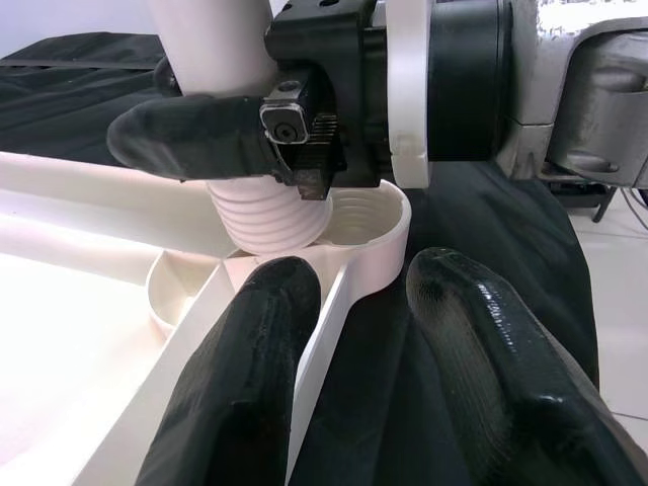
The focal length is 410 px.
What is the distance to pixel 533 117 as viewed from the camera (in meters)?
0.103

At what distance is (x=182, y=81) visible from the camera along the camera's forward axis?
127 mm

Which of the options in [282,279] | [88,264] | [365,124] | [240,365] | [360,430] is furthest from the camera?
[88,264]

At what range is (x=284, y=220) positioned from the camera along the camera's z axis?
163mm

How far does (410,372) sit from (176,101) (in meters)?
0.140

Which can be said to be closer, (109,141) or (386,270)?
(109,141)

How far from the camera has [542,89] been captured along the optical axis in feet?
0.317

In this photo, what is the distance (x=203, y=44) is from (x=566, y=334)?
0.653 ft

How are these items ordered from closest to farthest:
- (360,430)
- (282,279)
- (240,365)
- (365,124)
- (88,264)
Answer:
(240,365)
(282,279)
(365,124)
(360,430)
(88,264)

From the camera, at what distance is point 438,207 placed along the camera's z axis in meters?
0.265

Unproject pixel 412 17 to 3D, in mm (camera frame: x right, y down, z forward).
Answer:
(20, -53, 95)

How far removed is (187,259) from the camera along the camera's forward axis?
20.2cm

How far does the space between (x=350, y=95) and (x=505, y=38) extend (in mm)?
41

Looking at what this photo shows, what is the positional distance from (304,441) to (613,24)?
0.532ft

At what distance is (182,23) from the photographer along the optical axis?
11.4 centimetres

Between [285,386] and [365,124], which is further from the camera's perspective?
[365,124]

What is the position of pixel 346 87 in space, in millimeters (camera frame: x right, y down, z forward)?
(5, -42, 109)

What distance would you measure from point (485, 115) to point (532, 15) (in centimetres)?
2.5

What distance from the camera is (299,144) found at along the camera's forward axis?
11.7cm

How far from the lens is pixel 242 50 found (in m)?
0.118

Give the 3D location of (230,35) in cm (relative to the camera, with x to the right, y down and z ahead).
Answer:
(-2.8, -5.9, 11.5)

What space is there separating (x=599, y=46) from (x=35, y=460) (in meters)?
0.224

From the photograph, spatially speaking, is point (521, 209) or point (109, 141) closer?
point (109, 141)
